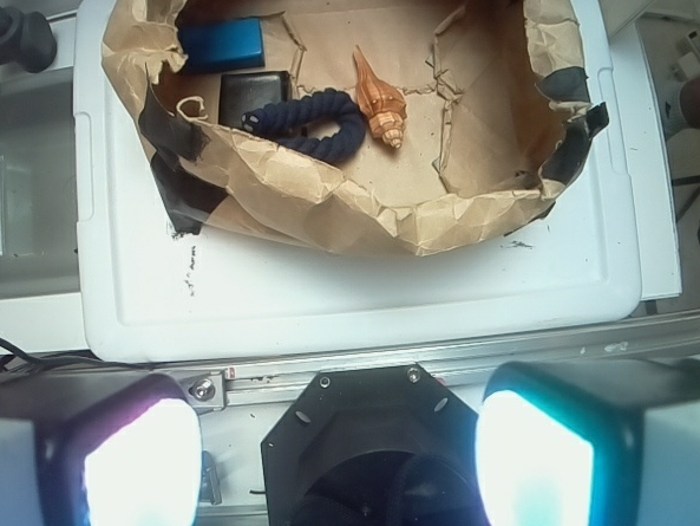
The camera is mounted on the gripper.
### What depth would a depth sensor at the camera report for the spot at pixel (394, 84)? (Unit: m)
Maybe 0.293 metres.

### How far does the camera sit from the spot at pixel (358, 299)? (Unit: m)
Estimated at 0.284 metres.

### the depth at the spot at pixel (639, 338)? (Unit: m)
It's about 0.303 metres away.

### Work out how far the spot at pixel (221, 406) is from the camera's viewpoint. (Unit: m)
I'd say 0.268 metres.

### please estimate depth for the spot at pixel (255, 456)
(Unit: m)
Maybe 0.271 metres.

